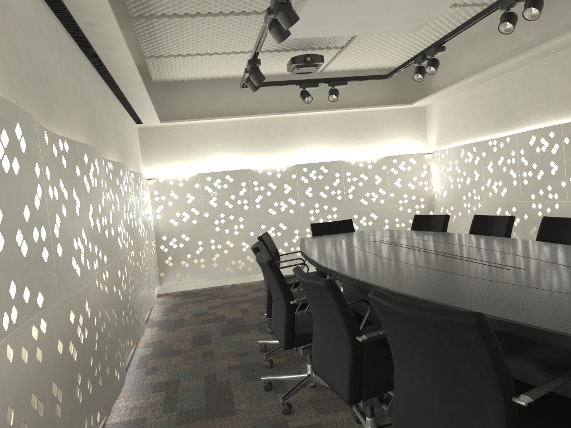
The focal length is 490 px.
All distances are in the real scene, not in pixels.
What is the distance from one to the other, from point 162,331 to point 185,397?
1560 millimetres

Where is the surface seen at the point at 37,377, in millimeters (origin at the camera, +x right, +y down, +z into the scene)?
(-749, 494, 1492)

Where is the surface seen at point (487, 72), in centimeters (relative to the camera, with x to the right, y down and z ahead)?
(193, -136, 473)

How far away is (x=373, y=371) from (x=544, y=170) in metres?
3.38

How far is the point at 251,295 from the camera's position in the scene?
535cm

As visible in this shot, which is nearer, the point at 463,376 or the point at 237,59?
the point at 463,376

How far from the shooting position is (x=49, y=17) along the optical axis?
7.61 ft

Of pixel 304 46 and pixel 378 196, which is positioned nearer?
pixel 304 46

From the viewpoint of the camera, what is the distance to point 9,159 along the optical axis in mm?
1403

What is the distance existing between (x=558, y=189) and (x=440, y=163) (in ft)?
6.74

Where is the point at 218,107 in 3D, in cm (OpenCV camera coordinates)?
(-83, -132, 610)

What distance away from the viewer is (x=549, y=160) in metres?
4.30

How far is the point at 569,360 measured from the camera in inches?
60.9

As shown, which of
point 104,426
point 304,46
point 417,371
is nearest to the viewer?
point 417,371

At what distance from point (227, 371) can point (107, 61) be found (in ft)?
6.91

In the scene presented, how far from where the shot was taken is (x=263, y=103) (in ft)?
20.3

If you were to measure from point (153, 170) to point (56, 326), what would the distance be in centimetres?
444

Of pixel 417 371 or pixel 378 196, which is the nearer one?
pixel 417 371

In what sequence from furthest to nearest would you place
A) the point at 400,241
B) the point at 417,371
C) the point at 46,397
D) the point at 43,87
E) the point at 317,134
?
the point at 317,134
the point at 400,241
the point at 43,87
the point at 46,397
the point at 417,371

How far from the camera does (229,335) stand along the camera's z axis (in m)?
3.87

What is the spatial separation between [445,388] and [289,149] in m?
5.19

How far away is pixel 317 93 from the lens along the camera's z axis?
6323 millimetres

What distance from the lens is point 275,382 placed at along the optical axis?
9.25 feet
